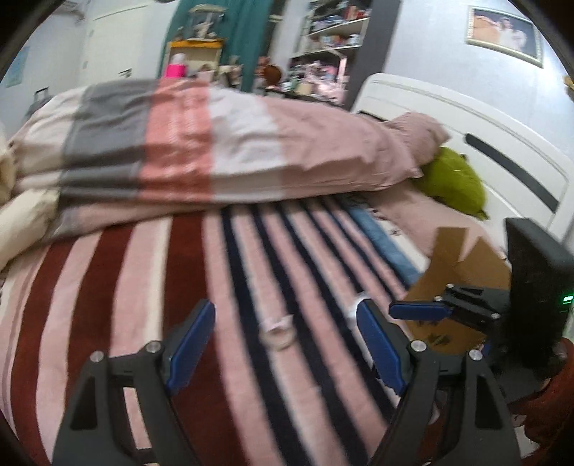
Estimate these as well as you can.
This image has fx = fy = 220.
foreground pick, the surface at 386,305 vs the surface at 258,74: the surface at 386,305
distance from the surface at 131,143 to the surface at 386,305: 59 cm
depth at the surface at 250,78: 210 cm
